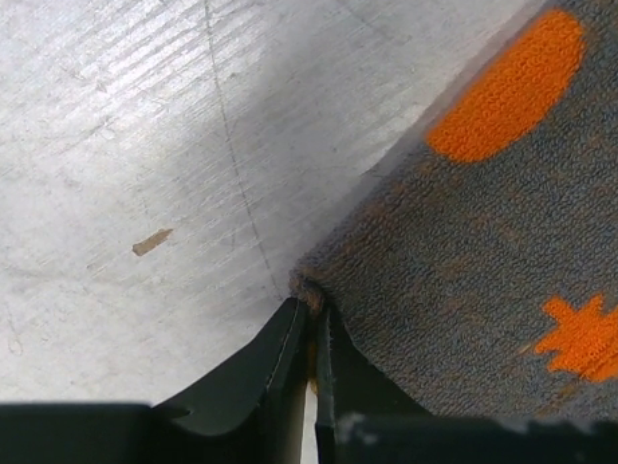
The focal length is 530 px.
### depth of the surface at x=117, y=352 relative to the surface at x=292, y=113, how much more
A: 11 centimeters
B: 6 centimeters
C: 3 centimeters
C

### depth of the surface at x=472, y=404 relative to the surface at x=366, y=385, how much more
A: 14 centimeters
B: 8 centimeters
B

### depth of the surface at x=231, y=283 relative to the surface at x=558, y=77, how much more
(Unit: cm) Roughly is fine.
2 centimeters

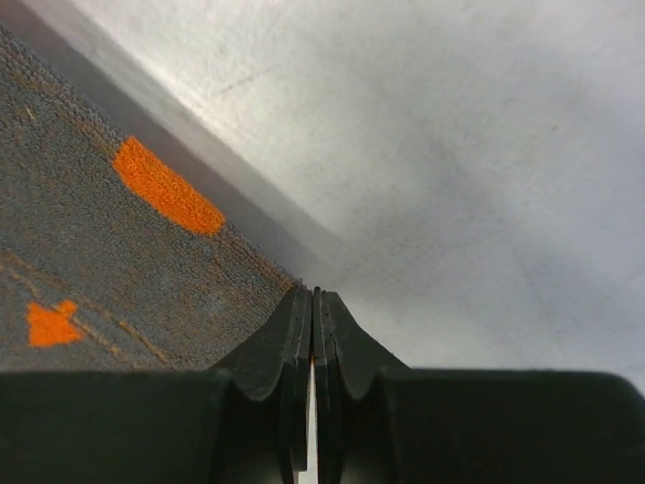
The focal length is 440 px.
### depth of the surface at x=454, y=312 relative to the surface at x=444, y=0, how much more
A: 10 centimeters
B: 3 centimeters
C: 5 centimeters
C

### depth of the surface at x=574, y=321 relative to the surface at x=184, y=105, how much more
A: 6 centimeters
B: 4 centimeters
B

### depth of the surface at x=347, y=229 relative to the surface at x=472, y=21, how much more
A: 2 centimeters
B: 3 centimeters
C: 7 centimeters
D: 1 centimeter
B

